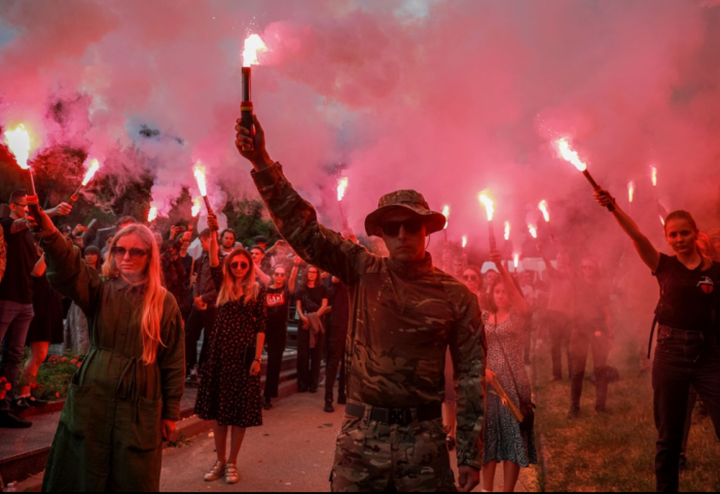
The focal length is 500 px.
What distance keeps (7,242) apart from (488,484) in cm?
506

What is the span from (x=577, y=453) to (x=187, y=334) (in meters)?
5.37

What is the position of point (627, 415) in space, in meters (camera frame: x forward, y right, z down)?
(6.62, 3.56, 2.23)

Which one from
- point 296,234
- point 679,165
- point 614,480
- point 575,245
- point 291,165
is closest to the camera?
point 296,234

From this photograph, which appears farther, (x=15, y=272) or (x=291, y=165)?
(x=291, y=165)

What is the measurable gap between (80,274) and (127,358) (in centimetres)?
54

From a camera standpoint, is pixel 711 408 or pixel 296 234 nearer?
pixel 296 234

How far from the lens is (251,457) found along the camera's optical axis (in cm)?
532

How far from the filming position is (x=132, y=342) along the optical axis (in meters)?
2.86

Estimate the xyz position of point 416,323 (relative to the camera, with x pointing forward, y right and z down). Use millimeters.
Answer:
(2414, 271, 371)

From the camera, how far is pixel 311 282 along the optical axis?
28.3ft

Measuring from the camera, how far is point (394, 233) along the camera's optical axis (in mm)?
2611

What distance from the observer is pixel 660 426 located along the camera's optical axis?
3.87 m

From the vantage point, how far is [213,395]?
15.7ft

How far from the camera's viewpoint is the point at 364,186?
1205 centimetres

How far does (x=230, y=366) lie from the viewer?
4906 millimetres

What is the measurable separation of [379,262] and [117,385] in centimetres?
158

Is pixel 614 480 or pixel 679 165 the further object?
pixel 679 165

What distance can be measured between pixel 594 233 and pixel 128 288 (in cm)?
1535

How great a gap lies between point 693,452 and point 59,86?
8935 millimetres

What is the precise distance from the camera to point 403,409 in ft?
7.63

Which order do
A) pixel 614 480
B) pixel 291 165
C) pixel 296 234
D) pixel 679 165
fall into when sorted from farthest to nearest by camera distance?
pixel 291 165 > pixel 679 165 > pixel 614 480 > pixel 296 234

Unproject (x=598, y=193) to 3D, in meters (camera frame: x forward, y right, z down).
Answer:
(3.90, 1.86, -0.41)
